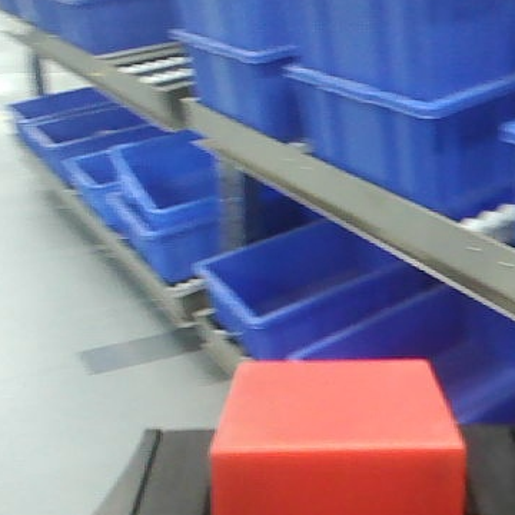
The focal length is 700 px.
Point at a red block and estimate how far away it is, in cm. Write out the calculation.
Position in the image: (339, 457)
Opposite edges: (212, 505), (462, 505)
Size in the image = 462 - 212 = 250 px
Actual size ≈ 3.3 cm
Depth = focal length * actual size / size in the image = 700 * 3.3 / 250 = 9.2 cm
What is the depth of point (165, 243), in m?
1.932
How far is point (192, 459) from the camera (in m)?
0.102
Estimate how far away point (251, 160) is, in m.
1.393
